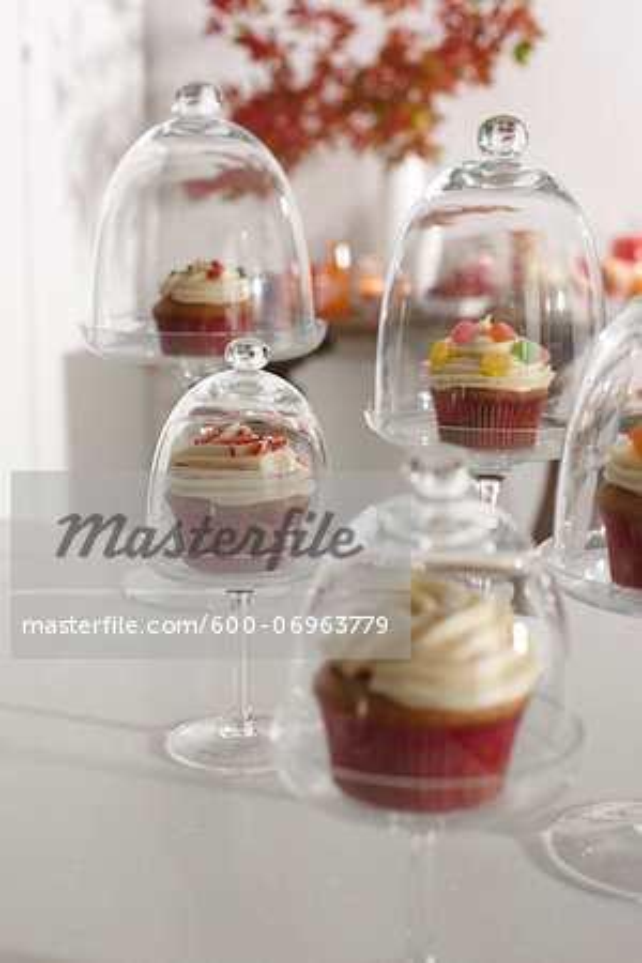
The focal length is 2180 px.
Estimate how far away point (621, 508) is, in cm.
94.3
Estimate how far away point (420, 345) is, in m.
1.191
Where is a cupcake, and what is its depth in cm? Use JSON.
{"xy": [431, 702], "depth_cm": 72.6}
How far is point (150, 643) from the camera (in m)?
1.241
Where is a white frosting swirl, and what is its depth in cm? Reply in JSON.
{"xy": [452, 651], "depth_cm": 73.1}
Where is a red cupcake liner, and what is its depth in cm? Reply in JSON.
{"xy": [420, 762], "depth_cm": 73.4}
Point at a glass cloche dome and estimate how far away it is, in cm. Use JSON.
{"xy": [429, 664], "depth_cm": 72.7}
